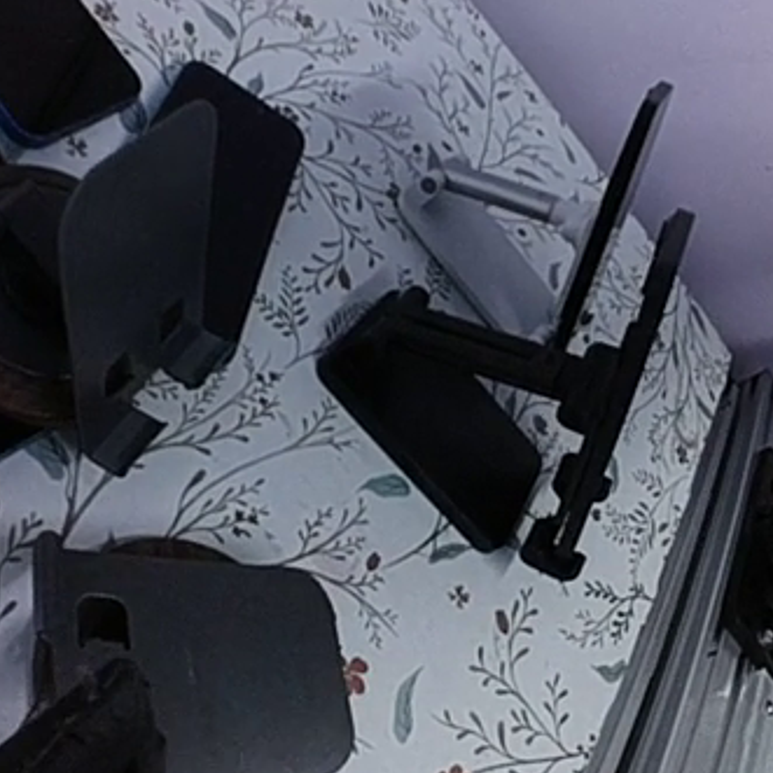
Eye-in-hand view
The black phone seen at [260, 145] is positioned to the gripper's left.
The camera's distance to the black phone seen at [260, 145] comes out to 34.5cm.
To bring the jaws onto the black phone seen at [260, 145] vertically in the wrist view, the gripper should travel 0.6cm up.
